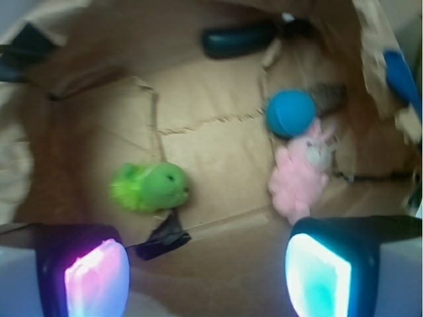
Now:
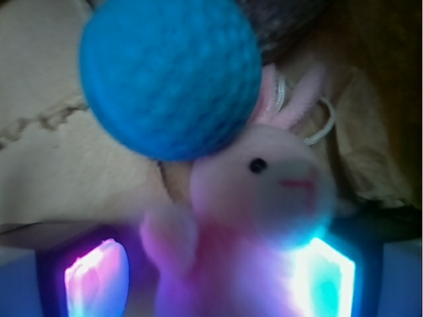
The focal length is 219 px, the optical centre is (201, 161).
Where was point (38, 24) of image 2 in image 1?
[241, 83]
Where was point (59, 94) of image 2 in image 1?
[244, 109]
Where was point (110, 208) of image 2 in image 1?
[250, 150]
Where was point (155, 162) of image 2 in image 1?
[269, 140]
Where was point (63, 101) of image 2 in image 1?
[245, 112]
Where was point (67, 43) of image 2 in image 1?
[250, 93]
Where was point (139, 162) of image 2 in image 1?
[264, 139]
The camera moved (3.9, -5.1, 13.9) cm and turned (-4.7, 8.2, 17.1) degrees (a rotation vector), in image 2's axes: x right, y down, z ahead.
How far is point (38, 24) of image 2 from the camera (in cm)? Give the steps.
In image 1: (241, 83)
Lens distortion: too large to triangulate
Depth by eye ≈ 6.8 cm
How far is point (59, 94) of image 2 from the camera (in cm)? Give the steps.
In image 1: (244, 109)
Lens distortion: too large to triangulate
Depth by eye ≈ 6.8 cm
